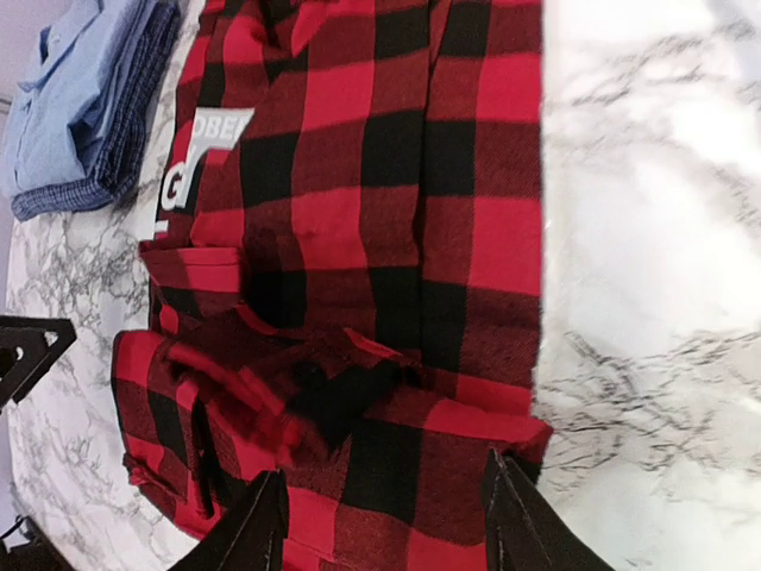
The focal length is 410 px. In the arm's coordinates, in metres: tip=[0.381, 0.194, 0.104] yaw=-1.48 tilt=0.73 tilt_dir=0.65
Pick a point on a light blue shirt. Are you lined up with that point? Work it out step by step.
Light blue shirt: at (73, 83)
Where the gripper would land if lowered vertically: (437, 442)
Error right in the picture ≈ -0.301 m
Error up in the picture ≈ 0.258 m
Picture right, in the arm's axes = (cos(yaw), sin(yaw)) = (cos(-1.48), sin(-1.48)) = (0.091, -0.996)
Picture up, in the arm's axes = (-sin(yaw), cos(yaw)) = (0.996, 0.091)
Move = error right * picture right + error up * picture up = -0.301 * (0.091, -0.996) + 0.258 * (0.996, 0.091) = (0.230, 0.323) m
New position = tip + move = (0.381, 0.194) + (0.230, 0.323) = (0.611, 0.517) m
Length of the move = sqrt(0.230^2 + 0.323^2) = 0.397 m
Lined up (within 0.02 m)? 0.397 >= 0.02, so no
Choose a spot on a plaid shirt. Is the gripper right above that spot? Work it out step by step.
Plaid shirt: at (371, 208)
Where the gripper would land if lowered vertically: (437, 442)
Error right in the picture ≈ -0.032 m
Error up in the picture ≈ 0.097 m
Picture right, in the arm's axes = (cos(yaw), sin(yaw)) = (cos(-1.48), sin(-1.48)) = (0.091, -0.996)
Picture up, in the arm's axes = (-sin(yaw), cos(yaw)) = (0.996, 0.091)
Move = error right * picture right + error up * picture up = -0.032 * (0.091, -0.996) + 0.097 * (0.996, 0.091) = (0.094, 0.041) m
New position = tip + move = (0.381, 0.194) + (0.094, 0.041) = (0.475, 0.235) m
Length of the move = sqrt(0.094^2 + 0.041^2) = 0.103 m
Lined up (within 0.02 m)? 0.103 >= 0.02, so no
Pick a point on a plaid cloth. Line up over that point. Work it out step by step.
Plaid cloth: at (112, 179)
Where the gripper would land if lowered vertically: (437, 442)
Error right in the picture ≈ -0.271 m
Error up in the picture ≈ 0.169 m
Picture right, in the arm's axes = (cos(yaw), sin(yaw)) = (cos(-1.48), sin(-1.48)) = (0.091, -0.996)
Picture up, in the arm's axes = (-sin(yaw), cos(yaw)) = (0.996, 0.091)
Move = error right * picture right + error up * picture up = -0.271 * (0.091, -0.996) + 0.169 * (0.996, 0.091) = (0.144, 0.285) m
New position = tip + move = (0.381, 0.194) + (0.144, 0.285) = (0.525, 0.479) m
Length of the move = sqrt(0.144^2 + 0.285^2) = 0.319 m
Lined up to begin with (within 0.02 m)? 0.319 >= 0.02, so no
